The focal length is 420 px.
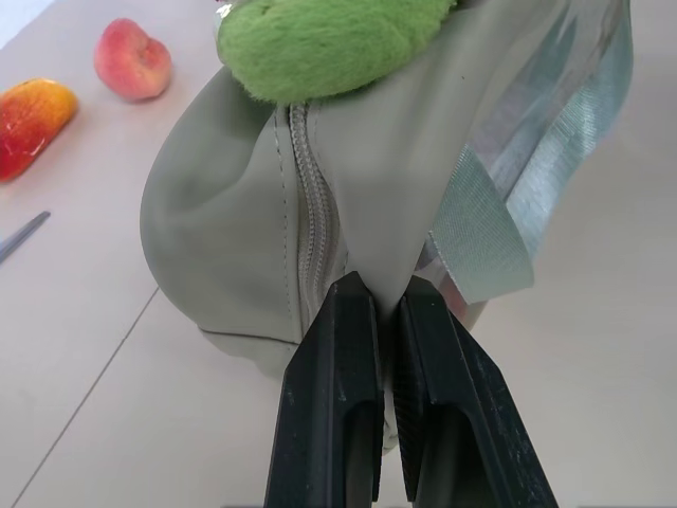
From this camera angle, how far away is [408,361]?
0.070 metres

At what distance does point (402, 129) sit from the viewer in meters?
0.082

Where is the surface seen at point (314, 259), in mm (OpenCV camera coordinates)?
(-6, 1, 107)

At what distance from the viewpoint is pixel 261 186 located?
0.096m

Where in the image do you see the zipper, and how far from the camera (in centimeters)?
(312, 228), 10.0 centimeters

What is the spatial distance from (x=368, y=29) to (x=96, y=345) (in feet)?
0.833

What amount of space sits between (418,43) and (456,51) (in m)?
0.010

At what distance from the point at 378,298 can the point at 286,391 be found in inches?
1.18

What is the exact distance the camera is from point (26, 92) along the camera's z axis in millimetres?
341

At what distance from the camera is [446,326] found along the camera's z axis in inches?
2.91

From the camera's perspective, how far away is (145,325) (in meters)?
0.254

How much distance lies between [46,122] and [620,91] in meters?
0.411

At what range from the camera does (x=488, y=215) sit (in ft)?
0.340

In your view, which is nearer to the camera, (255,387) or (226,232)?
(226,232)

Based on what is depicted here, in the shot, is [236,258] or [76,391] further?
[76,391]

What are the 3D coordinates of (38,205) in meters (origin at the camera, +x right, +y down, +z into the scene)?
(-0.239, -0.040, 0.329)

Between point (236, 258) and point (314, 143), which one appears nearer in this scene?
point (314, 143)

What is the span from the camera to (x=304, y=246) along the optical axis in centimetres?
10.5
